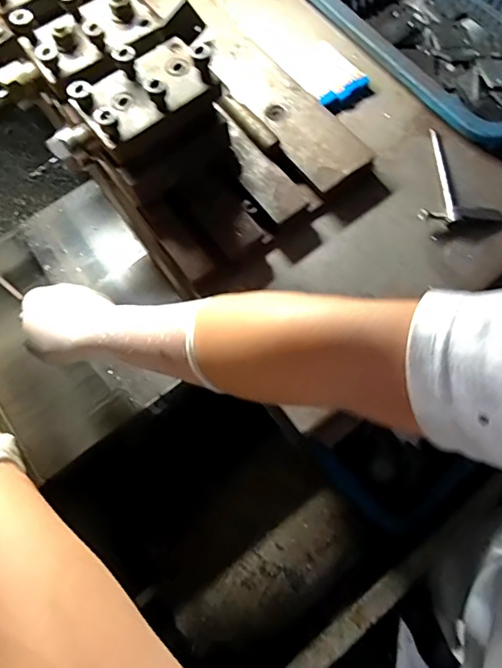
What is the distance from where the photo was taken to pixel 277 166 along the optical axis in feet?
1.365

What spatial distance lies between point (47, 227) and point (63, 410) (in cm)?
37.6

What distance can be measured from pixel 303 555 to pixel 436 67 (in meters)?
0.632

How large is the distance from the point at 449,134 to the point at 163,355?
13.68 inches

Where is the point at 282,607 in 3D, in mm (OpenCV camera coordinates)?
(40, 334, 652)

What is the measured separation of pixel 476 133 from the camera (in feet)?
1.366

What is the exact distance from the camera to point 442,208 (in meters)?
0.414

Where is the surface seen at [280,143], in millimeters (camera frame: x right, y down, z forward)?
(27, -175, 420)

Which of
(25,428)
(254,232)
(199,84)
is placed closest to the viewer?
(199,84)

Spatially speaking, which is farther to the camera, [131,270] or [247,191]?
[131,270]

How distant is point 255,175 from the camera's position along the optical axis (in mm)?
415

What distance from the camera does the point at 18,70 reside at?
378 millimetres

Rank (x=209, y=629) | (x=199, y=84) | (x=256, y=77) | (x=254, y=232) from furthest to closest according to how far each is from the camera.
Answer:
(x=209, y=629) → (x=256, y=77) → (x=254, y=232) → (x=199, y=84)

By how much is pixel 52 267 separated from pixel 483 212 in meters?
0.462

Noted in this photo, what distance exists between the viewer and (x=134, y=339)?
0.309m

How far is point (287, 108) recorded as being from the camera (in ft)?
1.423

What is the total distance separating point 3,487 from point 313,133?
0.357 meters

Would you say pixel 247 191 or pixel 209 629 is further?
pixel 209 629

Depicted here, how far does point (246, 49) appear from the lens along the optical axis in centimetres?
45.3

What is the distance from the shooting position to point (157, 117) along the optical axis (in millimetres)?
330

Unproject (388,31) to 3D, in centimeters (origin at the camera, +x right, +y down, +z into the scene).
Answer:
(17.1, -37.8, 55.2)

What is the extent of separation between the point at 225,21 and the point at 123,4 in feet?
0.479
